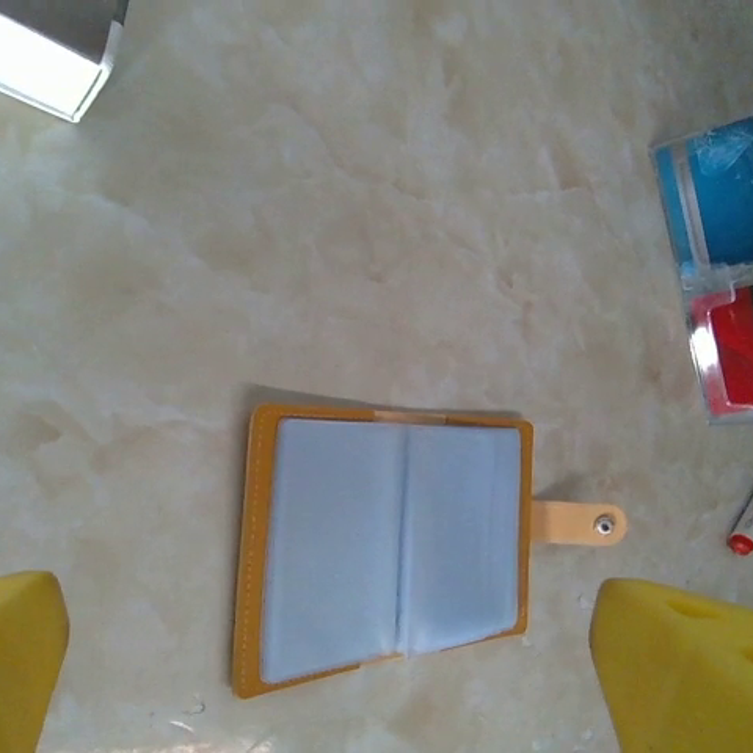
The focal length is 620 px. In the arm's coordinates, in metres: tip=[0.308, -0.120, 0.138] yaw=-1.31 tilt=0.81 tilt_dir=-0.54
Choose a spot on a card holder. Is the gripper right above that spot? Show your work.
Card holder: at (389, 542)
Spot straight below the gripper: (89, 513)
Offset right in the image ≈ 0.116 m
Offset up in the image ≈ -0.019 m
Image right, in the arm's axes = (cos(yaw), sin(yaw)) = (cos(-1.31), sin(-1.31)) = (0.258, -0.966)
Image up, in the arm's axes = (-sin(yaw), cos(yaw)) = (0.966, 0.258)
Move = offset right × image right + offset up × image up = 0.116 × (0.258, -0.966) + (-0.019) × (0.966, 0.258) = (0.012, -0.117) m
New position = tip + move = (0.308, -0.120) + (0.012, -0.117) = (0.320, -0.237) m
Length of the move = √(0.012² + (-0.117)²) = 0.118 m
Lined up (within 0.02 m)? 0.118 ≥ 0.02, so no
